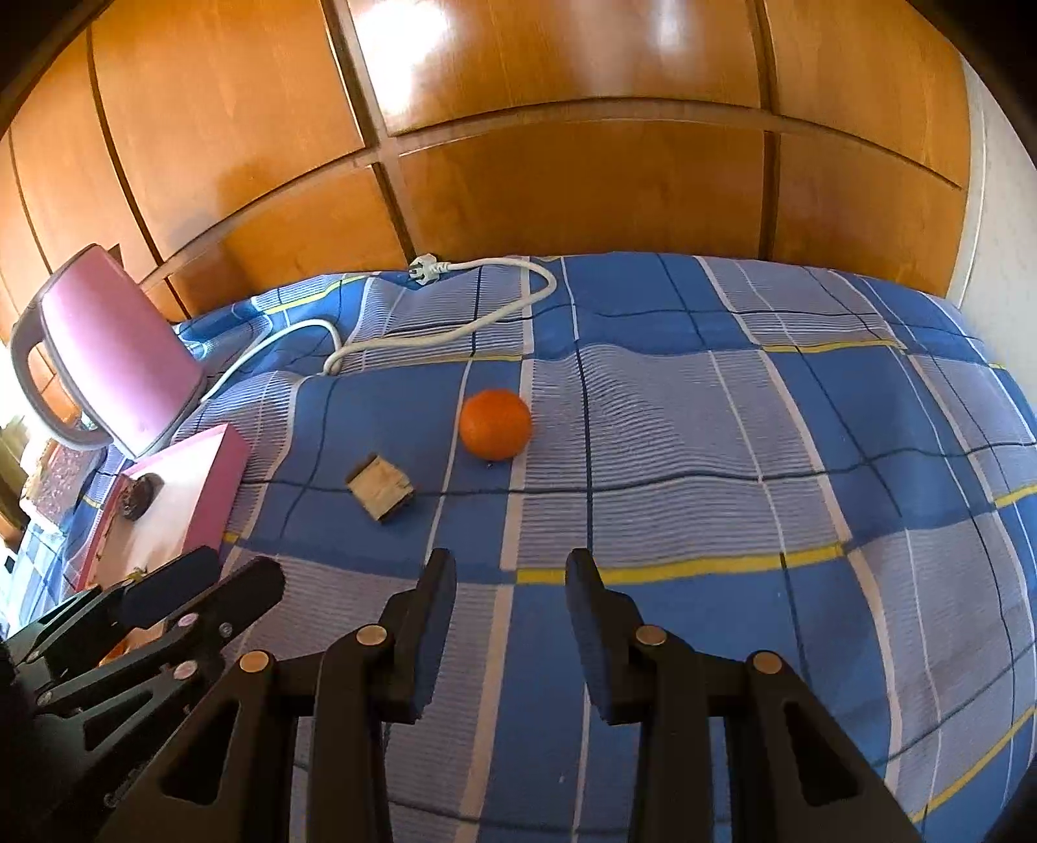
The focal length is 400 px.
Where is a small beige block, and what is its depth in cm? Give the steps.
Location: (381, 488)
Edge pixels: (359, 504), (400, 469)
Span in pixels = √((400 - 359)² + (504 - 469)²) = 54 px
True span ≈ 2.8 cm
Depth = focal length · true span / span in pixels = 400 · 2.8 / 54 = 20.7 cm
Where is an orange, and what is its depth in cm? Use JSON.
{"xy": [496, 423], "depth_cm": 20.4}
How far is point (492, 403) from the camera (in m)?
0.207
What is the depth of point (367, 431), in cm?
24.8
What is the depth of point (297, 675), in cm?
6.5
